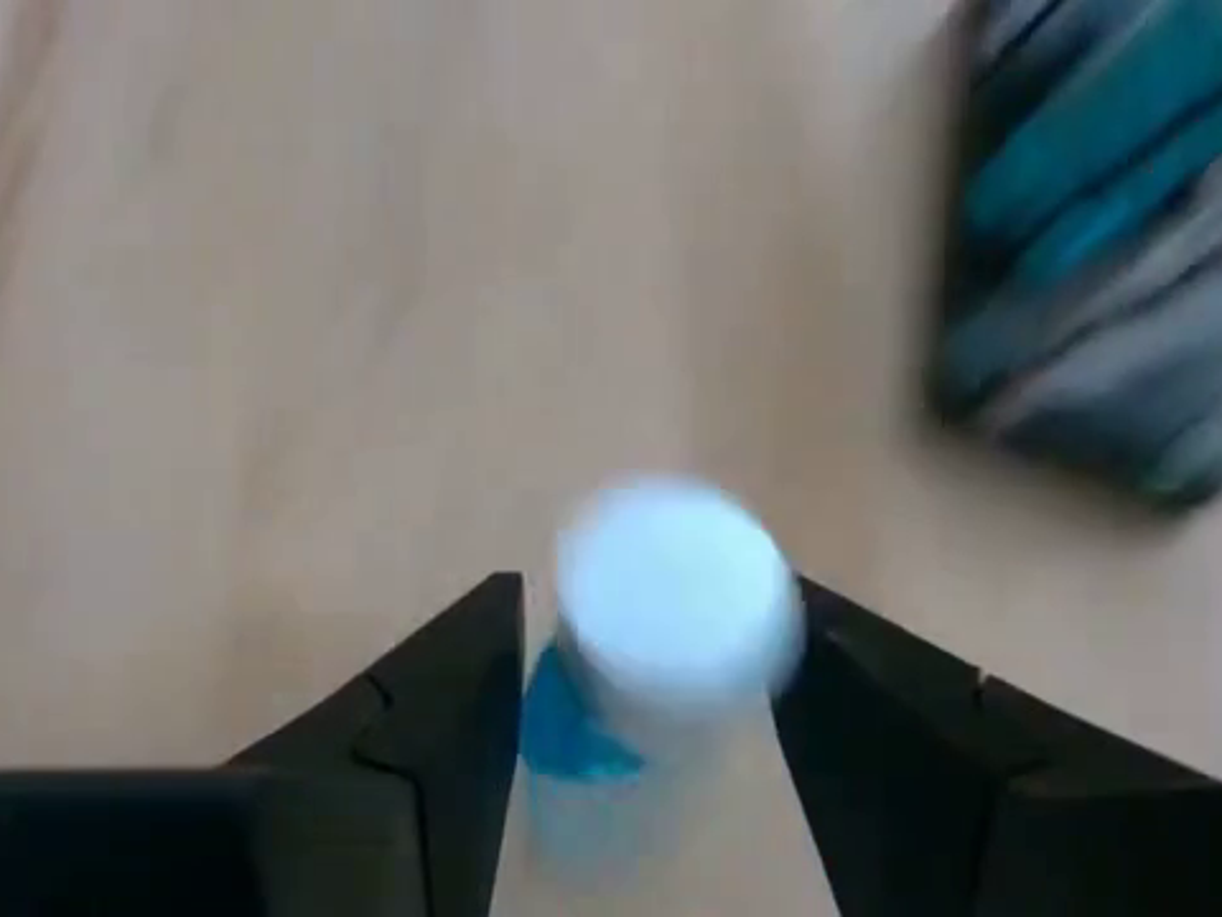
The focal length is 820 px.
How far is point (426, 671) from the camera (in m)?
0.075
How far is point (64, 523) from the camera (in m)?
0.148
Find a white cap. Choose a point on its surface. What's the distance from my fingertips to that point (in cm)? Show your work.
Where the fingertips would meet: at (640, 602), depth ≈ 10.9 cm
White cap: at (678, 602), depth ≈ 8.3 cm
Forward = object depth − fingertip depth = 8.3 − 10.9 = -2.6 cm
Right of the fingertips ≈ 0.1 cm
Down from the fingertips ≈ -0.4 cm
Straight-line distance = √(forward² + right² + down²) = √((-2.6)² + 0.1² + (-0.4)²) = 2.6 cm
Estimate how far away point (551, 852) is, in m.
0.151
